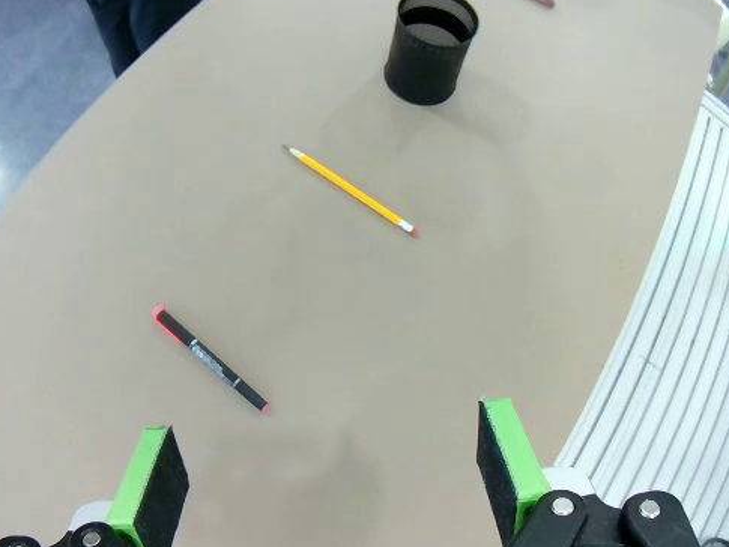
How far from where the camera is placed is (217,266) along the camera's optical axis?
0.497m

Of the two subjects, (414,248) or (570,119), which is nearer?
(414,248)

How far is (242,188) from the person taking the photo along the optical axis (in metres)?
0.523

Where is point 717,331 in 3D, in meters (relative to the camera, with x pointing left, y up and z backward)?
(-0.519, -0.083, -0.681)

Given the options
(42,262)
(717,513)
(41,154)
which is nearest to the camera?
(42,262)

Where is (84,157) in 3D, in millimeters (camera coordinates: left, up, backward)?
(295, 125, -518)

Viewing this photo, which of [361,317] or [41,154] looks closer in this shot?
[361,317]

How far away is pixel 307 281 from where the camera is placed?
50.1cm

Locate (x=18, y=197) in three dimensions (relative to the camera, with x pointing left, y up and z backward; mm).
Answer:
(368, 82, -498)

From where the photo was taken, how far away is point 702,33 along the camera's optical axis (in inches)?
26.88

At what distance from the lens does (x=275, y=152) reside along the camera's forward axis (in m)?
0.539

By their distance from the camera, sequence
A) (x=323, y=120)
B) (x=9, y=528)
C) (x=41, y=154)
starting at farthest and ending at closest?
(x=41, y=154) → (x=323, y=120) → (x=9, y=528)

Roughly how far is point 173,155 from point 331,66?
0.658ft

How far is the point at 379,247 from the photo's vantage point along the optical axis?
1.700 ft

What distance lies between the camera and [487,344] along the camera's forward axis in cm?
50.0

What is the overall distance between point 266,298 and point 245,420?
112mm

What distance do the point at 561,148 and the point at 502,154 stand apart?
0.246 ft

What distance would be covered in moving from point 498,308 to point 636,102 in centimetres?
34.8

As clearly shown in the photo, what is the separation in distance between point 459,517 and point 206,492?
0.734 ft

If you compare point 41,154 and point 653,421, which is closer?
point 653,421

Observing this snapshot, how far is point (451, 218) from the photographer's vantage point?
0.535m

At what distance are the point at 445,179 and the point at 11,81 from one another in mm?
1827

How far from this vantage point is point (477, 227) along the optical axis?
0.535 metres
